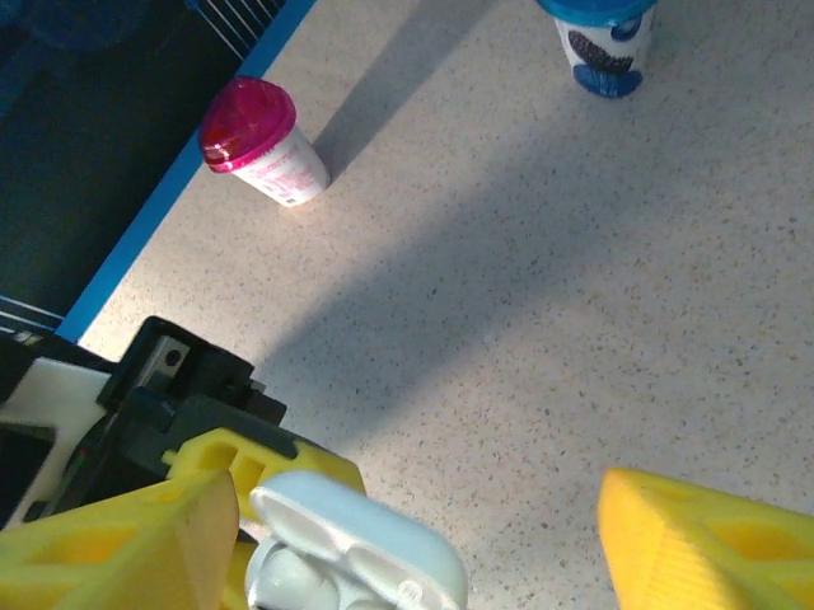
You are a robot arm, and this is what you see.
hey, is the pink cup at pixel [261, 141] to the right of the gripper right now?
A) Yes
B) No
B
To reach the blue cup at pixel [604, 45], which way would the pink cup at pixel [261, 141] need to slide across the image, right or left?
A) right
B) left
A
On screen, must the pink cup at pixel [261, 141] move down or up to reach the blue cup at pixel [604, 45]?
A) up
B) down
A
